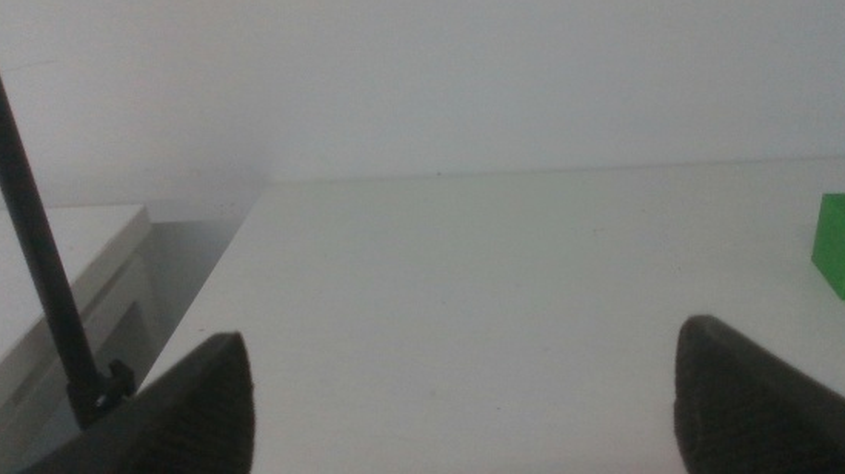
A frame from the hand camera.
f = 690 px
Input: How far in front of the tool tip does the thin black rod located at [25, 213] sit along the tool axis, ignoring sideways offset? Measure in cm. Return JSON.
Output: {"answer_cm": 27.5}
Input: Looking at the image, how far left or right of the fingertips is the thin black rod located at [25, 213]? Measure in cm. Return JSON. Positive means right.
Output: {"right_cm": -24.6}
